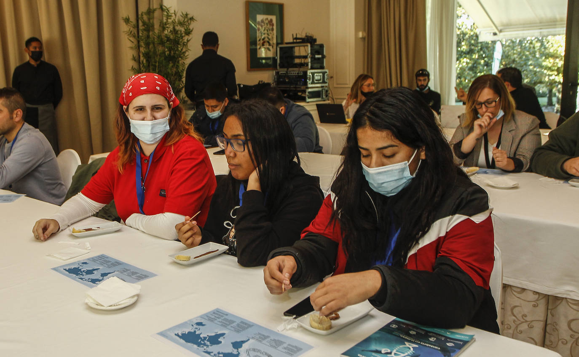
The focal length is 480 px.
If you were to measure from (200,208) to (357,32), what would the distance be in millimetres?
6040

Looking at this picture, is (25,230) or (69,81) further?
(69,81)

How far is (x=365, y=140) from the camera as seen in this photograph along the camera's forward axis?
129cm

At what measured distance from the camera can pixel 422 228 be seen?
1229 millimetres

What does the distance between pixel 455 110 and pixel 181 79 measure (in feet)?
10.5

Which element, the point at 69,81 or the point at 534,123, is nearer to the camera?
the point at 534,123

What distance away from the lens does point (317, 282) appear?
1366 millimetres

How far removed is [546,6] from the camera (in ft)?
20.7

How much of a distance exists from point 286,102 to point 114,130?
1936 mm

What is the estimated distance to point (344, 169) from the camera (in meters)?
1.41

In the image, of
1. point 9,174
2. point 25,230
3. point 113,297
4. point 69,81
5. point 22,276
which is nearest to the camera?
point 113,297

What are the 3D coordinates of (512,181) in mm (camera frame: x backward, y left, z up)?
(-2496, -1165, -15)

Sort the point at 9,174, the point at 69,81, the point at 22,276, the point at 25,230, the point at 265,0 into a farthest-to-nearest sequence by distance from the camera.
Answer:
1. the point at 265,0
2. the point at 69,81
3. the point at 9,174
4. the point at 25,230
5. the point at 22,276

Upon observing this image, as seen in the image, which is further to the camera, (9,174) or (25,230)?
(9,174)

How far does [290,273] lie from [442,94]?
687 centimetres

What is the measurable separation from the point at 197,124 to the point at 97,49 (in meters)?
1.95

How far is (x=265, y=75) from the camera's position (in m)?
6.88

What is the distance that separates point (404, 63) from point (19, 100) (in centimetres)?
568

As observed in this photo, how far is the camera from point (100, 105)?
5582 mm

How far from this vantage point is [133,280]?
1397 millimetres

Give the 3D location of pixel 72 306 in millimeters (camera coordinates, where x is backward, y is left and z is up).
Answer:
(-1241, 564, -333)

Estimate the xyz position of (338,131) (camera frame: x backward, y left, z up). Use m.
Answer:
(-5.07, -0.52, 0.50)

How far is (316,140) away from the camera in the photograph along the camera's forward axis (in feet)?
12.9
